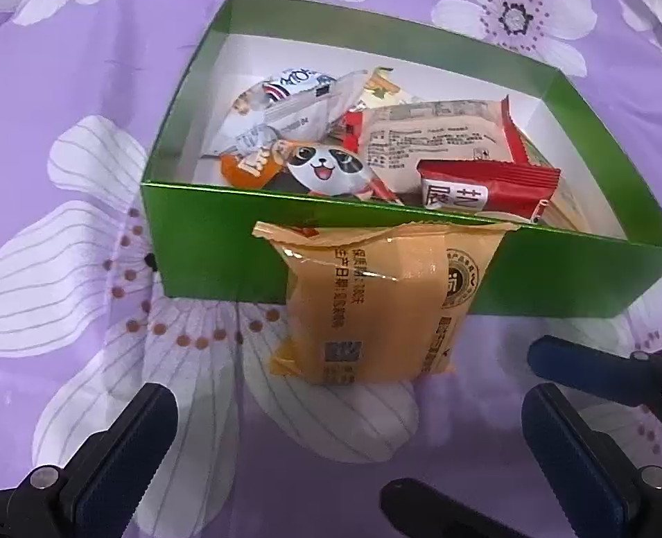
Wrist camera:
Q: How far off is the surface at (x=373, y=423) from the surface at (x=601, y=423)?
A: Looks like 129 mm.
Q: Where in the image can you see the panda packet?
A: (x=328, y=168)
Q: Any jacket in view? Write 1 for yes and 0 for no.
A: 0
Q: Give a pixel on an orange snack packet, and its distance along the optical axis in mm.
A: (x=376, y=304), 135 mm
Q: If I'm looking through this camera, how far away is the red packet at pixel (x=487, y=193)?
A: It's 170 mm away.
